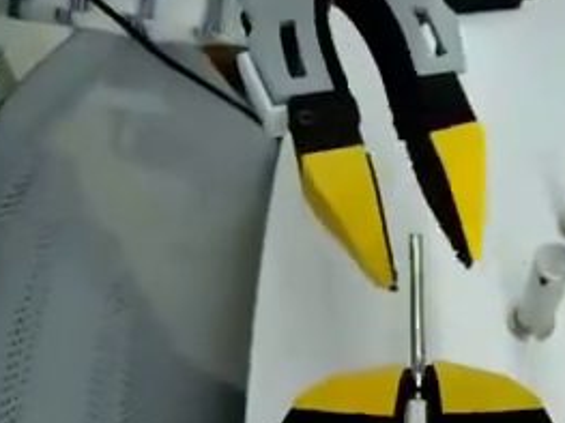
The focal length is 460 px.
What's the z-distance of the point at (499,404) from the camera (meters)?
0.081 meters
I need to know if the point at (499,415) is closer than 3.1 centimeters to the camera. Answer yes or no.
no
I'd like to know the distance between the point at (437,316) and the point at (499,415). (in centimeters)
16.4 centimeters
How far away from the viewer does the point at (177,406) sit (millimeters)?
233 millimeters
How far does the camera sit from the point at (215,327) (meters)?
0.272 meters
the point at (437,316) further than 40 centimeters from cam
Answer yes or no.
no
